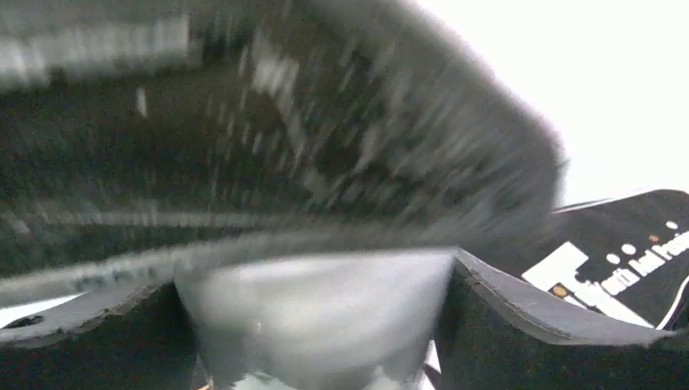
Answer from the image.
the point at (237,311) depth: 7.9cm
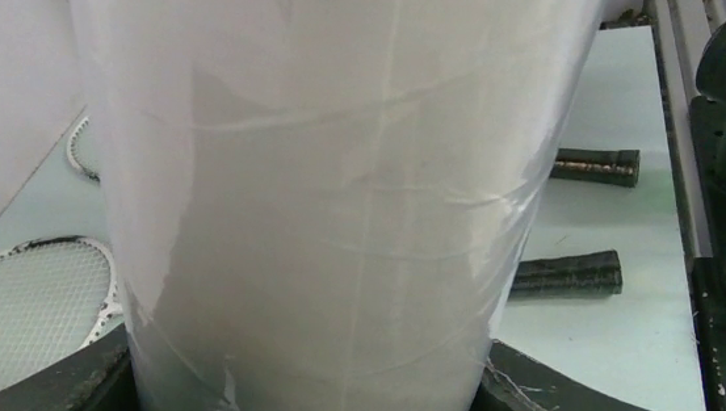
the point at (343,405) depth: 7.0cm
